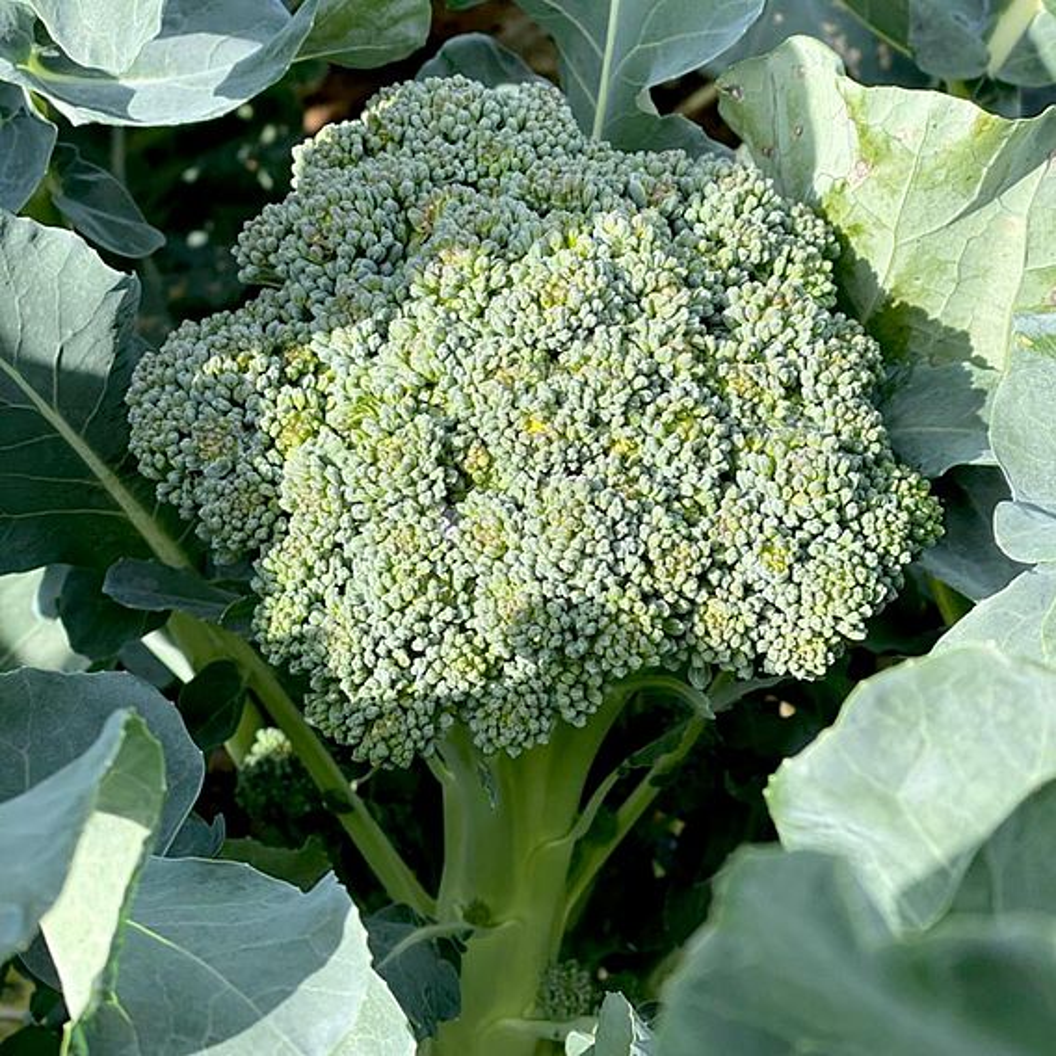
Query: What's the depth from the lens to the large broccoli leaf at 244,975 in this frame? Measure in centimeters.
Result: 43.5 cm.
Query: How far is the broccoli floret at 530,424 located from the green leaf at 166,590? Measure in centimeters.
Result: 9.4 cm.
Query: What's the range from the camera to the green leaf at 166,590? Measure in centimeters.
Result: 52.5 cm.
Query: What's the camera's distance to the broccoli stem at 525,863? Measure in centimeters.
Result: 54.1 cm.
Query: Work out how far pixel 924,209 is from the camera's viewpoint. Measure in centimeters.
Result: 51.2 cm.
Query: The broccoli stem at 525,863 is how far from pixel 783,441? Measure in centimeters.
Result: 11.8 cm.
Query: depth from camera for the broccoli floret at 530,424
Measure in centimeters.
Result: 48.8 cm.
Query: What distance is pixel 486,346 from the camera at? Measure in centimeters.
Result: 48.9 cm.
